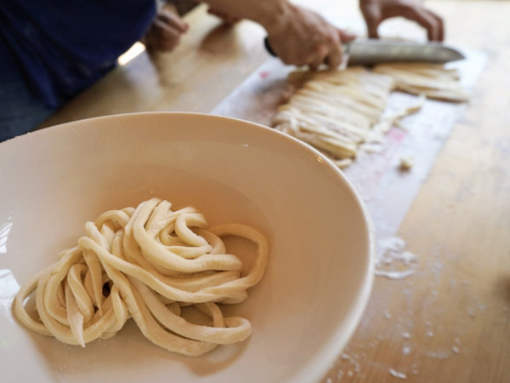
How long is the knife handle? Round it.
5 in
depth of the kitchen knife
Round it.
38 in
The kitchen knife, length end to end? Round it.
11 in
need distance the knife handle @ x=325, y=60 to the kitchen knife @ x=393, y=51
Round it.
4 in
